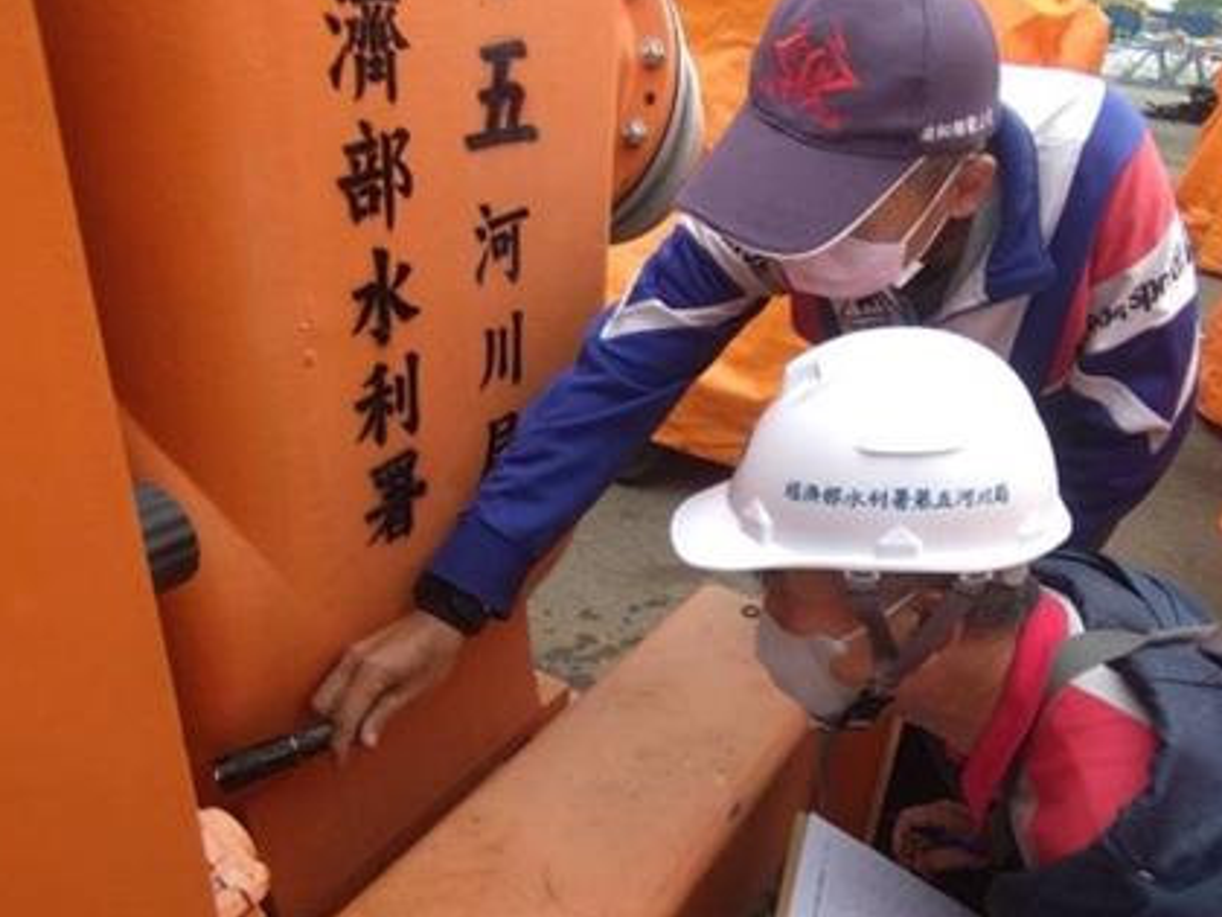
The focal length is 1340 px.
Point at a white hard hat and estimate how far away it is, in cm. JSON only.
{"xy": [885, 467], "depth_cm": 82.1}
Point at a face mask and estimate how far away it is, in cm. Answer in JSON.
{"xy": [862, 263], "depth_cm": 105.8}
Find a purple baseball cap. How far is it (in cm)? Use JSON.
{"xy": [848, 100], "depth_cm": 97.9}
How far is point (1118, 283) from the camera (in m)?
1.18
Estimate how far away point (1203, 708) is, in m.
0.79
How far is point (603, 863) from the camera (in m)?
1.03
